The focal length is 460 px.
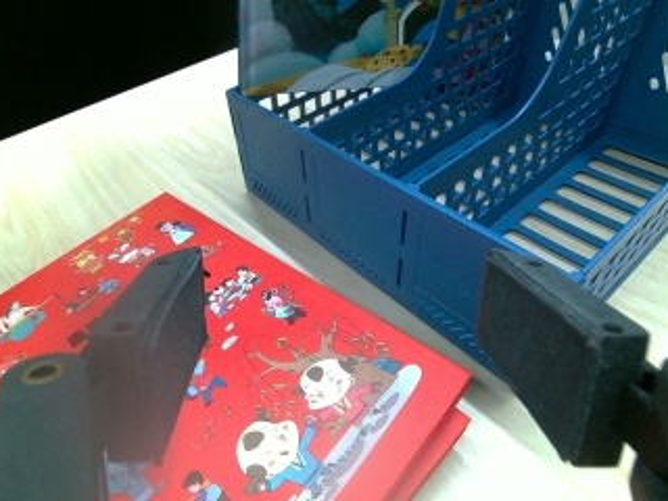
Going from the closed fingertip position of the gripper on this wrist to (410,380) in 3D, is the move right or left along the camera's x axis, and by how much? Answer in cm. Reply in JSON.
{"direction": "right", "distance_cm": 3.4}

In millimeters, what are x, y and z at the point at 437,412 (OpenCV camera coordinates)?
(44, 70, 200)

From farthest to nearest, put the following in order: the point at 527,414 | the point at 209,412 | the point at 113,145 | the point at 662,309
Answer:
the point at 113,145, the point at 662,309, the point at 527,414, the point at 209,412

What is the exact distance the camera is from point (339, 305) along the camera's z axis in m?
0.244

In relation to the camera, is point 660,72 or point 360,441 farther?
point 660,72

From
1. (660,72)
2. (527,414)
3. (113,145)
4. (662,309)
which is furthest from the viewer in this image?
(113,145)

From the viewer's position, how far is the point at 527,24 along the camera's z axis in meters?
0.377

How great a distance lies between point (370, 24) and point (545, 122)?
0.140 meters

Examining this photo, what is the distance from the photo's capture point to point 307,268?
31.2 cm

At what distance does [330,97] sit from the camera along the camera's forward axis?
0.381 m

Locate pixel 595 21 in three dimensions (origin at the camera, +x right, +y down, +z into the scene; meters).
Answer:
(0.158, -0.139, 0.285)

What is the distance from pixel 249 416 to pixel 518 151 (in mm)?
235

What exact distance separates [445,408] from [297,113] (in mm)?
267

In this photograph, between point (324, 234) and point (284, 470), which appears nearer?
point (284, 470)

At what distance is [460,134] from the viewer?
402 mm

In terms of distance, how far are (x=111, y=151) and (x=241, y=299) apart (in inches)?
10.97

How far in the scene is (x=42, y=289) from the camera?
0.270 m

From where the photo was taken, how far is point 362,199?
0.256 m

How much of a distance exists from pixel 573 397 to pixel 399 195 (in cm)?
16.2

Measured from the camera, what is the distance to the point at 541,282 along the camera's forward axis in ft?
0.281

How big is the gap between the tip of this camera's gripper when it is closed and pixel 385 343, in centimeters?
12.2

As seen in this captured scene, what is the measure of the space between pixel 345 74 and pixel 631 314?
0.248 m

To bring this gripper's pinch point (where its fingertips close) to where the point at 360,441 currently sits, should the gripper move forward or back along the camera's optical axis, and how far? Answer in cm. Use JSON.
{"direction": "forward", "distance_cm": 8.0}

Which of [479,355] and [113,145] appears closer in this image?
[479,355]

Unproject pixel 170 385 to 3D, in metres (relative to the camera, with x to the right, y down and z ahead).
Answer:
(-0.029, 0.024, 0.078)

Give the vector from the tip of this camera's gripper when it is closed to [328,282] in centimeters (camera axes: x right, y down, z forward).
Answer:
(-0.5, 1.5, 18.8)

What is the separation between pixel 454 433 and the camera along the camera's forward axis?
0.206 m
